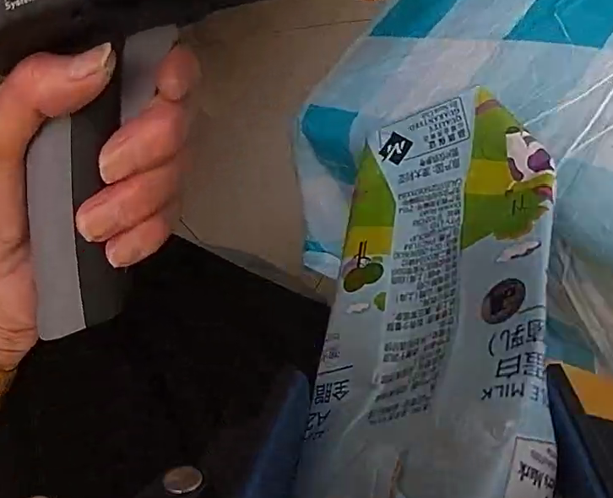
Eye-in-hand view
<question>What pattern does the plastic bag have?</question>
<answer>The plastic bag has broad blue and white bands.</answer>
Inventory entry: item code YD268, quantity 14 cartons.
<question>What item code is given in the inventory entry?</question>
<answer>The item code in the entry is YD268.</answer>
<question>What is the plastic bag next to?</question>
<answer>A milk carton</answer>
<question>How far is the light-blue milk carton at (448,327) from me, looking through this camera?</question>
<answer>Estimated at 10.8 centimetres.</answer>
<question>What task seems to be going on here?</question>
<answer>Picking up or moving a milk carton</answer>
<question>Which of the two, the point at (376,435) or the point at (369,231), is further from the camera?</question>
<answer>The point at (369,231) is deeper.</answer>
